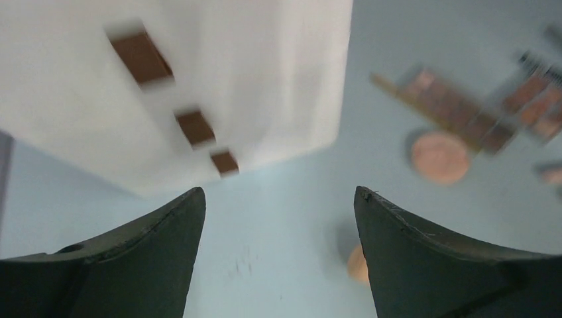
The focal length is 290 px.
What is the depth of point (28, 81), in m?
0.165
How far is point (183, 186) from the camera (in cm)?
34.4
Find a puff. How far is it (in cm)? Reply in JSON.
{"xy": [439, 157], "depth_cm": 30.6}
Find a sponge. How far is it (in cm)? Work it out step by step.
Position in the image: (358, 264)
Edge pixels: (355, 247), (358, 282)
Size in the image = √((358 − 355)² + (282 − 247)²) = 35 px
Physical size ≈ 3.1 cm
Depth = focal length × physical size / size in the image = 290 × 3.1 / 35 = 25.7 cm
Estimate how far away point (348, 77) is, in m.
0.380
